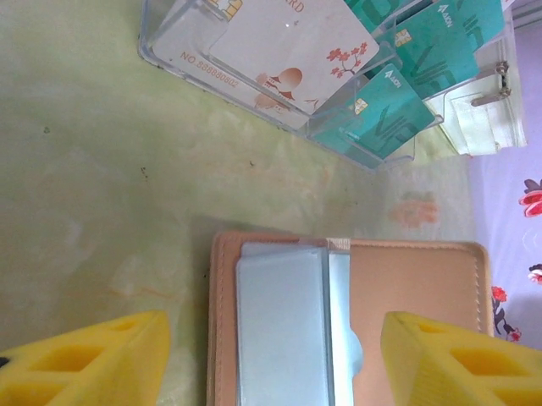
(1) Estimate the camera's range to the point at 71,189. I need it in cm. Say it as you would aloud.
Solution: Nine centimetres.
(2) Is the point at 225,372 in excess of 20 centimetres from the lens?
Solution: No.
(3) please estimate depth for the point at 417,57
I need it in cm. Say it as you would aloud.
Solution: Nineteen centimetres.
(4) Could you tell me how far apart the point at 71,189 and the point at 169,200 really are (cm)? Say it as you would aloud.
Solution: Three centimetres.
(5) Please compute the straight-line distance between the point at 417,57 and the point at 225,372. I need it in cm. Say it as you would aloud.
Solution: Nineteen centimetres.
